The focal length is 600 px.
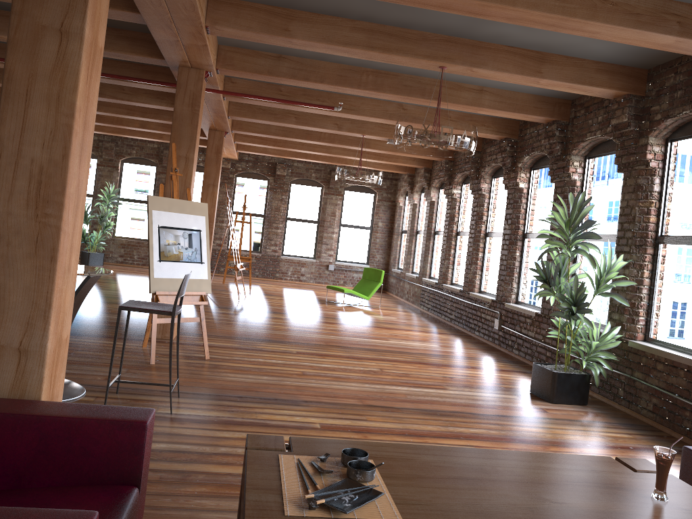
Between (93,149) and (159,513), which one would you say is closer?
(159,513)

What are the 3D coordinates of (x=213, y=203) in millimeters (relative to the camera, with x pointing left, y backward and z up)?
(2454, -11118, 534)

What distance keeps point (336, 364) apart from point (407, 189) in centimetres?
898

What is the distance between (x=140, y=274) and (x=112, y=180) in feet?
10.2

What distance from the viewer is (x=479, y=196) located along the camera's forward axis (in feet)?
33.9

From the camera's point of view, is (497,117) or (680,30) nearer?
(680,30)

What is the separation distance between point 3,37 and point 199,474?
18.4 feet

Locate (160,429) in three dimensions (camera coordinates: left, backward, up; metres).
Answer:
(1.20, -3.88, -1.28)

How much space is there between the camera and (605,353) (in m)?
5.78

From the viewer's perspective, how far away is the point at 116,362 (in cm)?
546

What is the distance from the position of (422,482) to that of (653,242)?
4765 mm

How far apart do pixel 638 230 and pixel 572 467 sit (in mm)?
4201

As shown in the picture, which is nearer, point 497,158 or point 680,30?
point 680,30

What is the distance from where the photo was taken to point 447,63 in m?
5.69

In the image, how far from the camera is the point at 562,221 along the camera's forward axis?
19.1ft

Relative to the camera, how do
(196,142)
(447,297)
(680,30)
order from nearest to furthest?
(680,30) → (196,142) → (447,297)

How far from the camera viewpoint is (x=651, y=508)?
82.3 inches

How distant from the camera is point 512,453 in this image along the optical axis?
98.8 inches

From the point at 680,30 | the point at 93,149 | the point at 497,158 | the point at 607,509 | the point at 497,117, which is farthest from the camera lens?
the point at 93,149

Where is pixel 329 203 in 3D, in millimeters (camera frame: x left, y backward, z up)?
(451, -16320, 766)

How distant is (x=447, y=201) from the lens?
39.6ft

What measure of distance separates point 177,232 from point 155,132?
732cm

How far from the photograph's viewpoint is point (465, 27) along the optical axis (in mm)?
5430
